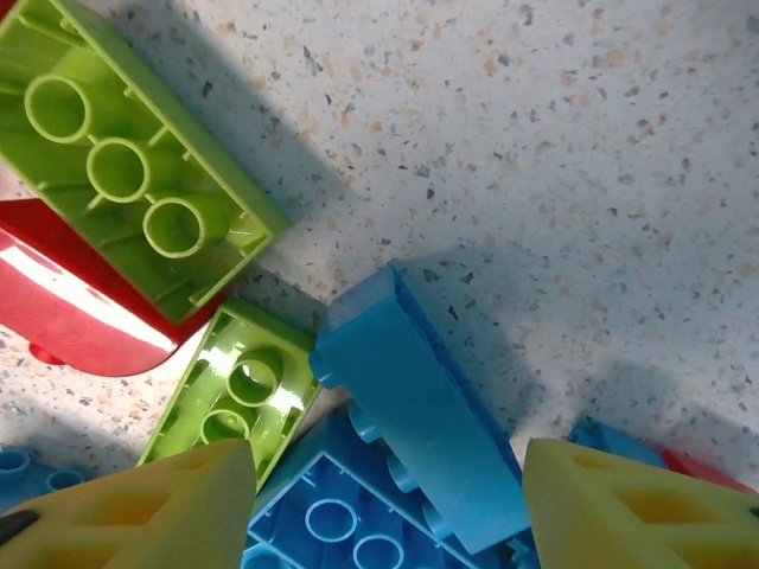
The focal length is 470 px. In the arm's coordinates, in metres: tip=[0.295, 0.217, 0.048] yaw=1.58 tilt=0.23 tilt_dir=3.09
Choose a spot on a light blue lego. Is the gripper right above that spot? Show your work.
Light blue lego: at (421, 415)
Spot straight below the gripper: (387, 444)
Offset right in the picture: about 0.007 m
Offset up in the picture: about 0.007 m
Picture right, in the arm's axes = (cos(yaw), sin(yaw)) = (cos(1.58), sin(1.58)) = (-0.009, 1.000)
Picture up, in the arm's axes = (-sin(yaw), cos(yaw)) = (-1.000, -0.009)
Move = offset right * picture right + offset up * picture up = 0.007 * (-0.009, 1.000) + 0.007 * (-1.000, -0.009) = (-0.007, 0.007) m
New position = tip + move = (0.295, 0.217) + (-0.007, 0.007) = (0.288, 0.224) m
Distance to move = sqrt((-0.007)^2 + 0.007^2) = 0.010 m
Lined up (within 0.02 m)? 0.010 < 0.02, so yes
